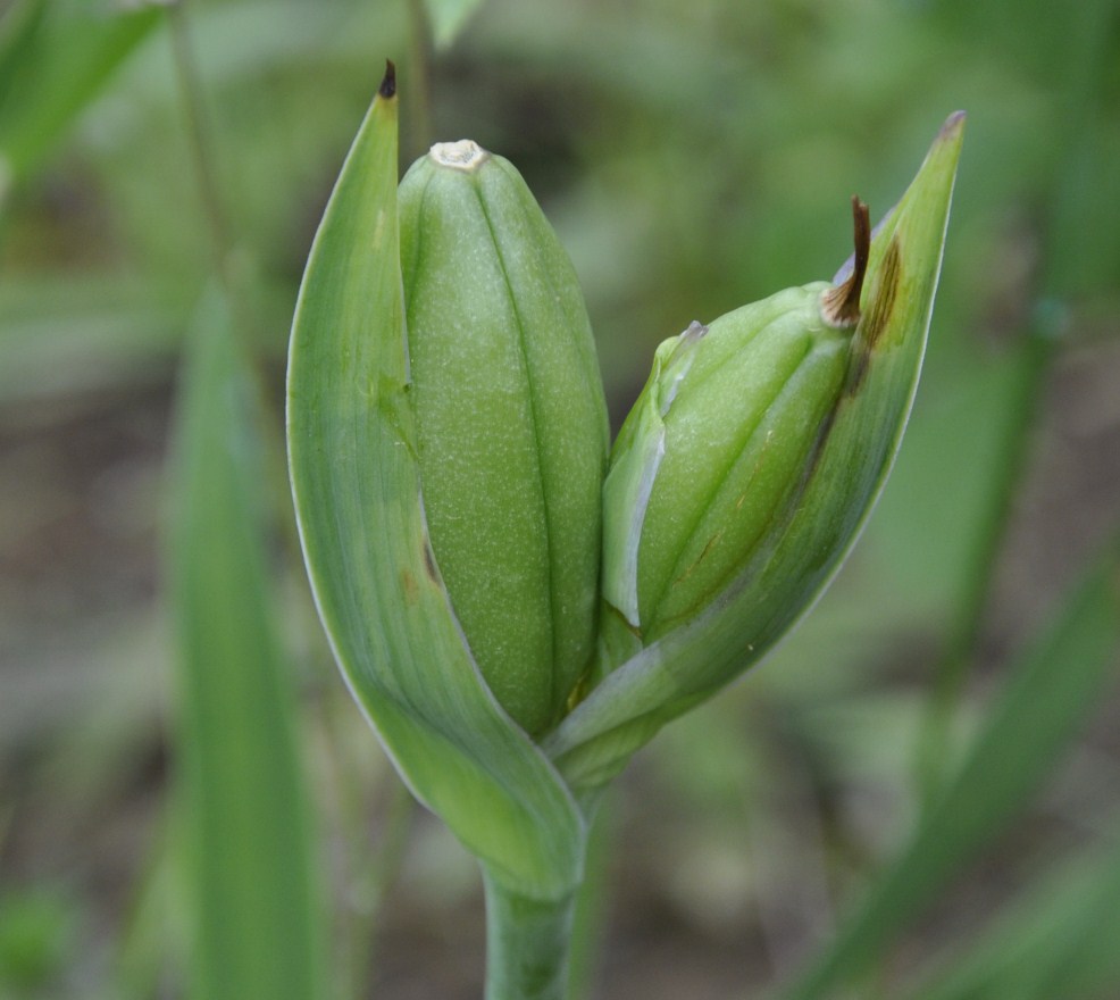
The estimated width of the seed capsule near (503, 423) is 0.015 m.
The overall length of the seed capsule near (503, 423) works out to 0.047 m.
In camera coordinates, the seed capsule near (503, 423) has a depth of 0.158 m.
